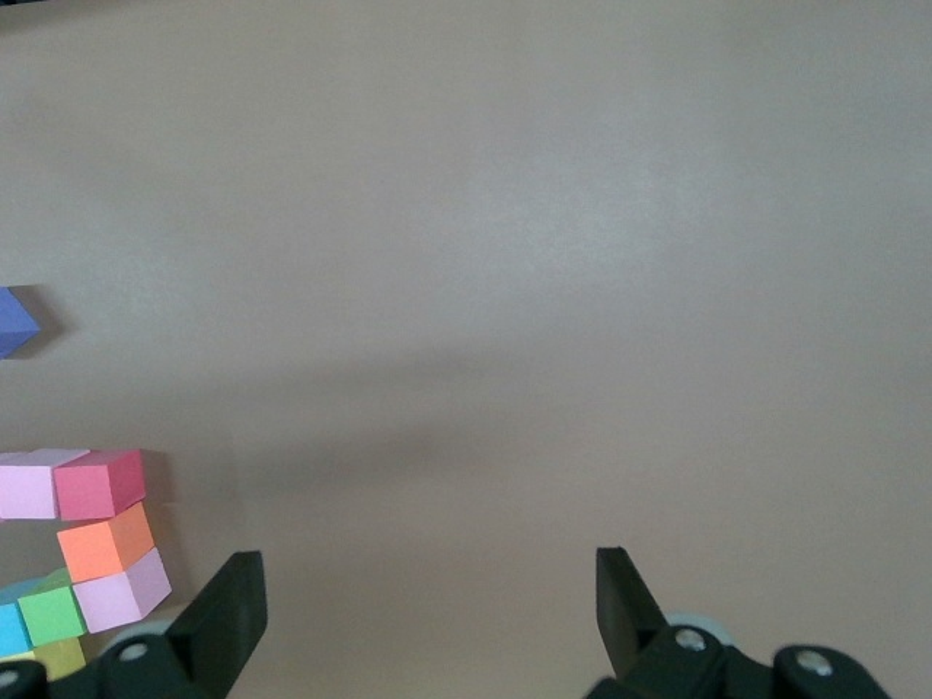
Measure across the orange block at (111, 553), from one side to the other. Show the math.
True span ≈ 6.0 cm
Opposite edges: (99, 521), (118, 572)
Span in the image = √((118 - 99)² + (572 - 521)²) = 54 px
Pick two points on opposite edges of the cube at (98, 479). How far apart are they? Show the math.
True span ≈ 7.7 cm
Opposite edges: (96, 451), (103, 518)
Span in the image = √((103 - 96)² + (518 - 451)²) = 67 px
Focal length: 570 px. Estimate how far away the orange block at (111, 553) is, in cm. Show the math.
Distance from the camera = focal length × true span / span in the image = 570 × 6.0 / 54 = 63.3 cm
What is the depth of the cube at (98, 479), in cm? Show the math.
Distance from the camera = focal length × true span / span in the image = 570 × 7.7 / 67 = 65.5 cm
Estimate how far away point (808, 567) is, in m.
0.65
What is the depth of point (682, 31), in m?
0.58
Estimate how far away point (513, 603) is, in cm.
66.5
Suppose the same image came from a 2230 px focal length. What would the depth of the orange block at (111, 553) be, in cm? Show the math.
Distance from the camera = focal length × true span / span in the image = 2230 × 6.0 / 54 = 247.8 cm
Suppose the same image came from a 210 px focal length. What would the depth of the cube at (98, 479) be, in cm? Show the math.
Distance from the camera = focal length × true span / span in the image = 210 × 7.7 / 67 = 24.1 cm
